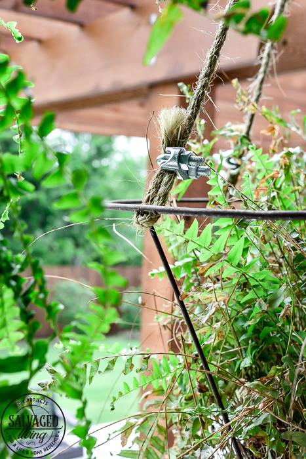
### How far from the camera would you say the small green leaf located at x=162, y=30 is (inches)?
13.5 inches from the camera.

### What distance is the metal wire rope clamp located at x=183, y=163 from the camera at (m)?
About 0.519 metres from the camera.

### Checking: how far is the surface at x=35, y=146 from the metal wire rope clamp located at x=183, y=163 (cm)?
Straight line: 16.9 centimetres.

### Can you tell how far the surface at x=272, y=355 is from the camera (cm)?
62.6 centimetres or so.

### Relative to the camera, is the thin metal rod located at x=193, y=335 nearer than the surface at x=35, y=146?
no

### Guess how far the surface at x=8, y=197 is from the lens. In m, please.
Roughly 0.408 metres from the viewpoint.

